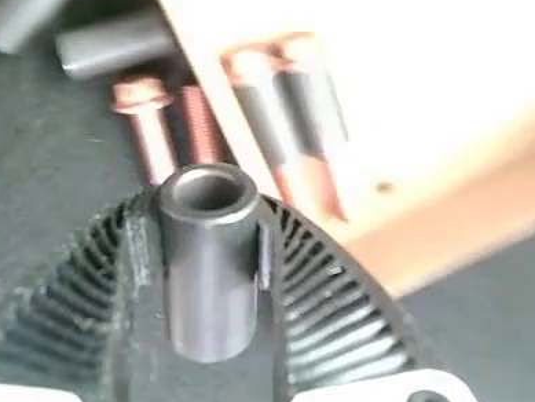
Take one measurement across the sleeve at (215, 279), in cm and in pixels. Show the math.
Real size ≈ 4.1 cm
Edges: (207, 166), (222, 359)
Size in pixels = √((222 - 207)² + (359 - 166)²) = 194 px
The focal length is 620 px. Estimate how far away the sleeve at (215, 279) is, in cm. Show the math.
Depth = focal length · real size / size in pixels = 620 · 4.1 / 194 = 13.1 cm
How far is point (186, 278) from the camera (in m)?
0.123
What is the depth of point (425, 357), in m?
0.088
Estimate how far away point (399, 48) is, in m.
0.254
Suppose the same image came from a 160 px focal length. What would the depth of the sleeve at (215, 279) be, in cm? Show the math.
Depth = focal length · real size / size in pixels = 160 · 4.1 / 194 = 3.4 cm
